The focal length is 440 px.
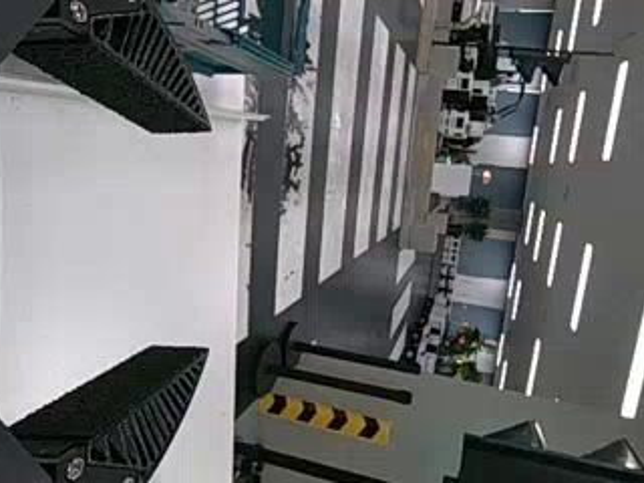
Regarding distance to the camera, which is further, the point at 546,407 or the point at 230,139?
the point at 546,407

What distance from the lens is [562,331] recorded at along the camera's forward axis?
21.312 feet

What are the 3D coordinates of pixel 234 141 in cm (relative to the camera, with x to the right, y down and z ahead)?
(-12.2, -14.2, 63.2)

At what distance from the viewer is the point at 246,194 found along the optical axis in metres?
2.178

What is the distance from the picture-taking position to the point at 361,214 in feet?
14.070

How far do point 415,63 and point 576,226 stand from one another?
3.586m

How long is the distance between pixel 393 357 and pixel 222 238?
303.92 inches

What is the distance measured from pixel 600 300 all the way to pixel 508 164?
869.6cm

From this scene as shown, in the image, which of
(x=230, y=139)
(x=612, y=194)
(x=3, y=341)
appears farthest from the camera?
(x=612, y=194)

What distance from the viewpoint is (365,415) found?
2.492m

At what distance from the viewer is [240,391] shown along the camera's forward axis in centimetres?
242.4

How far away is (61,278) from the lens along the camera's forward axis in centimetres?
40.8

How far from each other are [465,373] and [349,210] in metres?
7.759

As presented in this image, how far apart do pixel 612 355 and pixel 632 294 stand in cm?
72.2

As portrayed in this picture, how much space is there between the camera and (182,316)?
57.5cm

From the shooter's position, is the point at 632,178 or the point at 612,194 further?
the point at 612,194

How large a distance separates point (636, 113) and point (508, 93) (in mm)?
8698

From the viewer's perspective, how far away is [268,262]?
2514mm

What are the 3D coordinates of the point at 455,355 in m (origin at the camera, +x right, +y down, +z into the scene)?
(3.184, 2.707, 10.123)

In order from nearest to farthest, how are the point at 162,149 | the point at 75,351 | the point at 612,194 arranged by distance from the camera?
1. the point at 75,351
2. the point at 162,149
3. the point at 612,194

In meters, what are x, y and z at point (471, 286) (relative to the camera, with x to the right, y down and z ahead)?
(4.806, 1.454, 13.604)

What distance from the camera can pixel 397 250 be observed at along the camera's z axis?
656.0cm

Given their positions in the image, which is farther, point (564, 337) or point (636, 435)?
point (564, 337)
